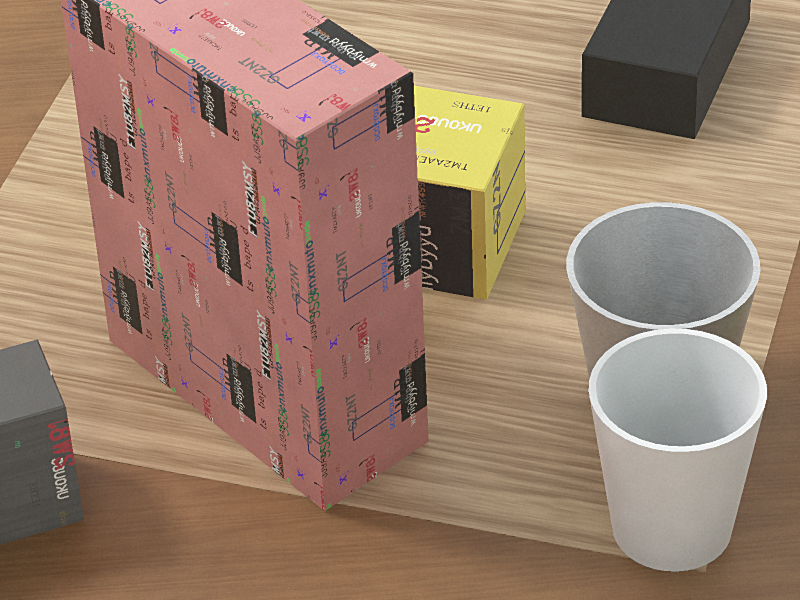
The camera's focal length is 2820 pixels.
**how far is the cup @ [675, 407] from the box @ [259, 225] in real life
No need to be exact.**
The 3D distance between the box @ [259, 225] and the cup @ [675, 407] comes to 20 cm.

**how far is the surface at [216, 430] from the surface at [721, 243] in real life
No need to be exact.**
The 3D distance between the surface at [721, 243] and the surface at [216, 430] comes to 24 cm.

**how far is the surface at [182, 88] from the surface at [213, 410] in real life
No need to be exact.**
The 3D distance between the surface at [213, 410] and the surface at [182, 88] comes to 19 cm.

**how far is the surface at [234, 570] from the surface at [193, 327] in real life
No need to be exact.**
The 3D distance between the surface at [193, 327] and the surface at [234, 570] comes to 11 cm.

